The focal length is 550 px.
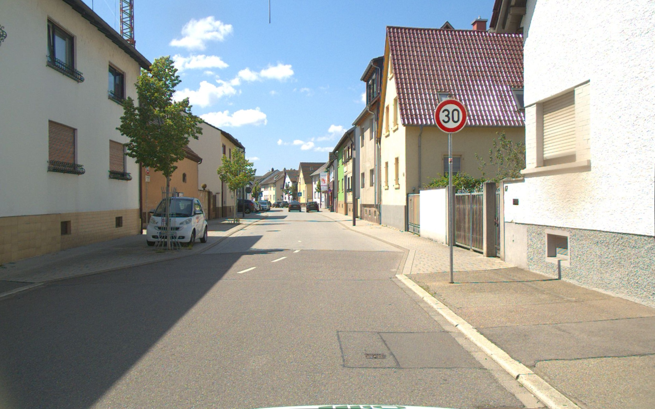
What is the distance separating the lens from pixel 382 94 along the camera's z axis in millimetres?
31886

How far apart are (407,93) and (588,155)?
60.8 ft

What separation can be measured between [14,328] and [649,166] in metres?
8.47

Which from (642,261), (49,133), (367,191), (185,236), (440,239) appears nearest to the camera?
(642,261)

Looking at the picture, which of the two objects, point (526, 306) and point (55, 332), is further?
point (526, 306)

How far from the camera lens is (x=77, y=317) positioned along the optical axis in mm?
7515

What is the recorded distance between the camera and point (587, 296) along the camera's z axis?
26.6 feet

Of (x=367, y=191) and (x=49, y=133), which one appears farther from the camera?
(x=367, y=191)

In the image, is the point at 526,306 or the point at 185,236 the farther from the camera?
the point at 185,236

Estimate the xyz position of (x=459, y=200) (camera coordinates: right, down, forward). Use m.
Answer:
(3.95, -0.02, 17.17)

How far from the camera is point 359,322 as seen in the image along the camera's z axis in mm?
7021

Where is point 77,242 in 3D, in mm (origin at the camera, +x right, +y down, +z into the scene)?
(-7884, 1228, 16984)

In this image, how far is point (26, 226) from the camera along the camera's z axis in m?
13.8

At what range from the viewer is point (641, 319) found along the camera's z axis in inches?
258

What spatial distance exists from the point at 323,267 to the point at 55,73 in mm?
9689

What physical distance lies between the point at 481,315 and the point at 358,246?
10.2m

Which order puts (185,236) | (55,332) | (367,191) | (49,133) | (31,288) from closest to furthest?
(55,332)
(31,288)
(49,133)
(185,236)
(367,191)

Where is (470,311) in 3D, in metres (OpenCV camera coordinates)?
(1.88, 1.43, 7.51)

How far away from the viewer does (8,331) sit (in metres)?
6.79

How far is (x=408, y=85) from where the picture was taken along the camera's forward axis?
27.2m

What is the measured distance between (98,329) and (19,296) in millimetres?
3831

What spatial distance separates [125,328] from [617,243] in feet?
22.7

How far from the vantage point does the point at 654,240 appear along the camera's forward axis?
24.0 ft
